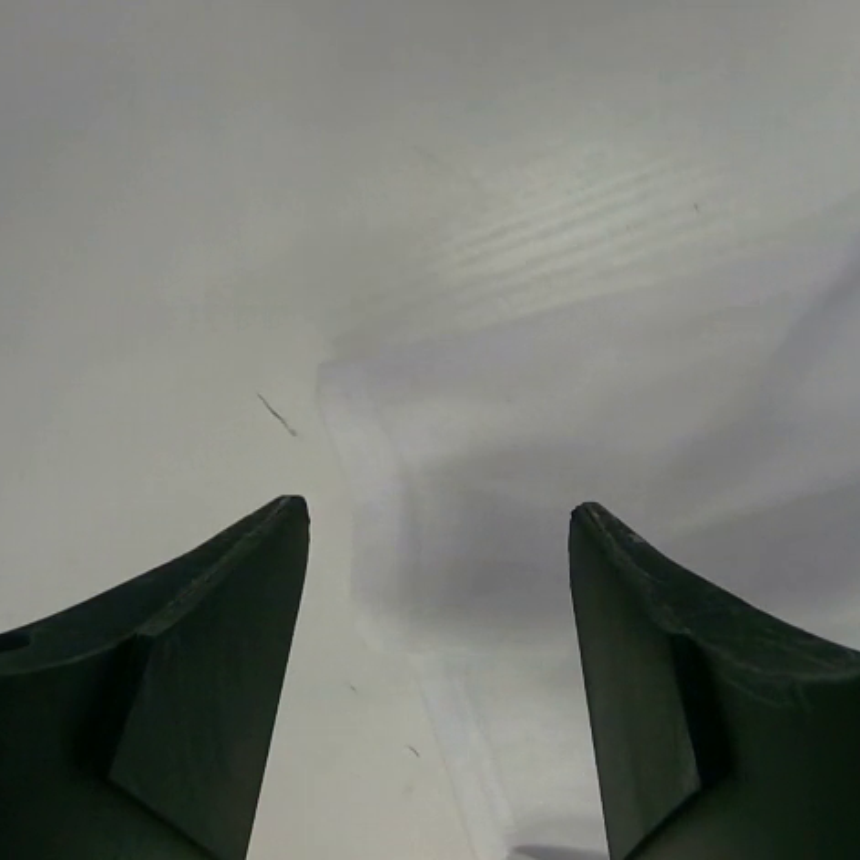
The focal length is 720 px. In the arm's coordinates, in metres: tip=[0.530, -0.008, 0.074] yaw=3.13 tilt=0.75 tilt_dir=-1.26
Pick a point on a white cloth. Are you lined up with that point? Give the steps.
White cloth: pixel (818, 420)
Going straight down, the gripper lands at: (493, 463)
Error right in the picture ≈ 0.081 m
Error up in the picture ≈ 0.016 m
Picture right, in the arm's axes = (cos(yaw), sin(yaw)) = (cos(3.13), sin(3.13)) = (-1.000, 0.012)
Picture up, in the arm's axes = (-sin(yaw), cos(yaw)) = (-0.012, -1.000)
Move = error right × picture right + error up × picture up = 0.081 × (-1.000, 0.012) + 0.016 × (-0.012, -1.000) = (-0.081, -0.015) m
Target = tip + move = (0.530, -0.008) + (-0.081, -0.015) = (0.449, -0.023) m
Length of the move = √((-0.081)² + (-0.015)²) = 0.082 m
Lined up (within 0.02 m)? 0.082 ≥ 0.02, so no
